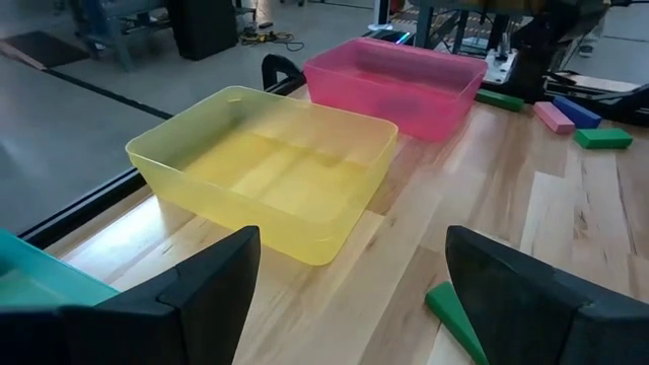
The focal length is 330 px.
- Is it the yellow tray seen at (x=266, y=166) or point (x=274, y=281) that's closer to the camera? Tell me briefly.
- It looks like point (x=274, y=281) is nearer.
